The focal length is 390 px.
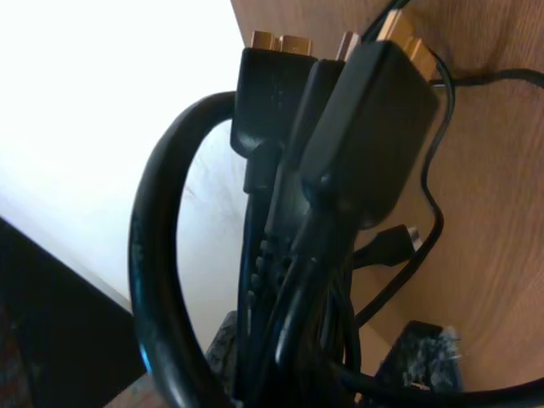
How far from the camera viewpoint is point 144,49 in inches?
17.90

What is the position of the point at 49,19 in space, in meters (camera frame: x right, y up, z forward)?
(-0.224, 0.185, 0.383)

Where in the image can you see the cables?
(302, 284)

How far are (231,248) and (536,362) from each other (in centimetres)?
52.5

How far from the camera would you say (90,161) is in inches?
19.53

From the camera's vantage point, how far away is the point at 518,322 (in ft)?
1.347

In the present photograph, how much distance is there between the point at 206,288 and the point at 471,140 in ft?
2.061

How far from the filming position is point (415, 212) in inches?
17.50

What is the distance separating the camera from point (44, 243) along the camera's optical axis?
1.742ft

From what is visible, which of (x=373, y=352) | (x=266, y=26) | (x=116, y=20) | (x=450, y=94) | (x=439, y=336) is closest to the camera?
(x=439, y=336)

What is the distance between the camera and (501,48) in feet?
0.777

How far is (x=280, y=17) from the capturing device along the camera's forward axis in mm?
415

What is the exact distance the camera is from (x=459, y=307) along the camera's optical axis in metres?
0.501

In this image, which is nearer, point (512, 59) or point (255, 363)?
point (255, 363)

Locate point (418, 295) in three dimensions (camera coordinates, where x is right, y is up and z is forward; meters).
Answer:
(0.224, -0.140, 0.585)

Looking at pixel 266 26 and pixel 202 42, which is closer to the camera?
pixel 266 26

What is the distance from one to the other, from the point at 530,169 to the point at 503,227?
7.8cm

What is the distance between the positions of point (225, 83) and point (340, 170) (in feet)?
1.678
